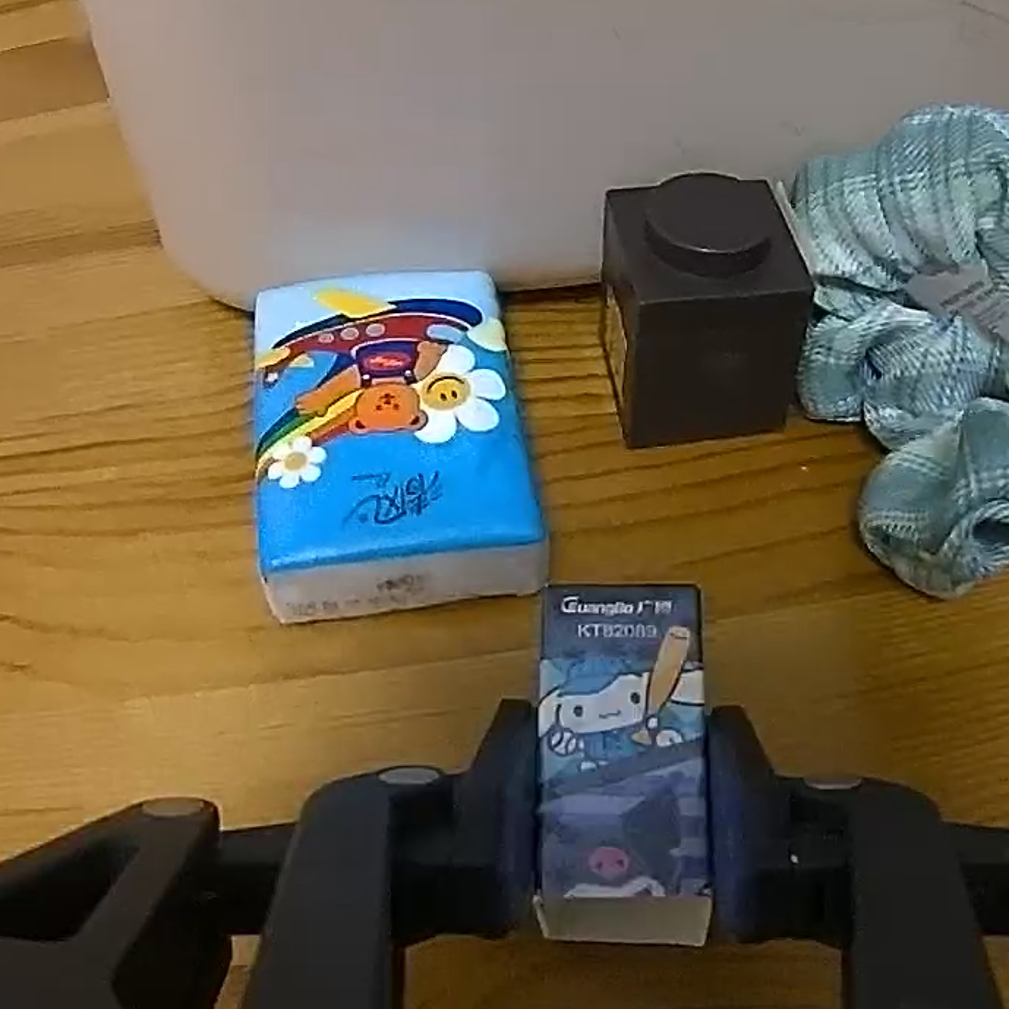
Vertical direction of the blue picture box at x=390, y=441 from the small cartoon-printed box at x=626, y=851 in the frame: up
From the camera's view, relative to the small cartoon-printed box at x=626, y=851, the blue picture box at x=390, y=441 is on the left.
